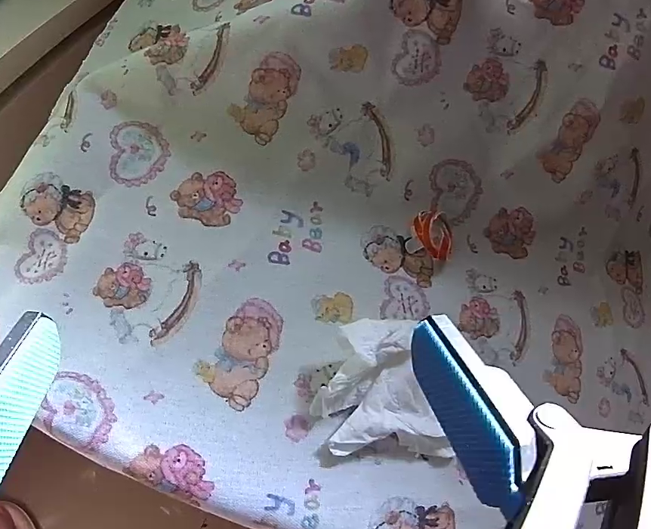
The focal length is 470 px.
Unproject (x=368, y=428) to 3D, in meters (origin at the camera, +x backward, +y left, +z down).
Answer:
(-0.175, -0.019, 0.065)

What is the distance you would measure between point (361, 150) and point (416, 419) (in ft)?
0.440

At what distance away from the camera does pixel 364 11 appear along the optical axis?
19.2 centimetres

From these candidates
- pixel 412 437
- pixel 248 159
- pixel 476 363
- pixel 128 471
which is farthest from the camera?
pixel 248 159

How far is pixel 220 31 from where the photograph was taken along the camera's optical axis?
0.651 ft

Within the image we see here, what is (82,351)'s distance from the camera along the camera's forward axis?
168 millimetres

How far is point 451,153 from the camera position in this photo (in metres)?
0.236

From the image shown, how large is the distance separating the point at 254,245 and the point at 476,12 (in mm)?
158

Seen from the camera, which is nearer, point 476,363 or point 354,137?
point 476,363

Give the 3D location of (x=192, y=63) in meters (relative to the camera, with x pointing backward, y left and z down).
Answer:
(-0.204, 0.063, -0.097)

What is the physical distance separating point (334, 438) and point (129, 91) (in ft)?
0.632

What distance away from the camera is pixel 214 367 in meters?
0.182

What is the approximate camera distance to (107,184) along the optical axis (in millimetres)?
205

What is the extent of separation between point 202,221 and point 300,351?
0.077m

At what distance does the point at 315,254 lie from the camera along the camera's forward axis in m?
0.221

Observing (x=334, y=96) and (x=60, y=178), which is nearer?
(x=60, y=178)

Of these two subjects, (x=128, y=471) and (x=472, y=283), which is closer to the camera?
(x=128, y=471)

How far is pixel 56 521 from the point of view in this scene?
0.442 m

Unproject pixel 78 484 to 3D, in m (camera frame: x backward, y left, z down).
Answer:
(-0.475, 0.285, 0.289)

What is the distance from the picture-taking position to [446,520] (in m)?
0.171

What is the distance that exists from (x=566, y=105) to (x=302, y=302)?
0.171 meters

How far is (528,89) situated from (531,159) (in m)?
0.038

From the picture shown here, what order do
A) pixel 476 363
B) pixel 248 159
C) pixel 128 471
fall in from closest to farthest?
1. pixel 476 363
2. pixel 128 471
3. pixel 248 159
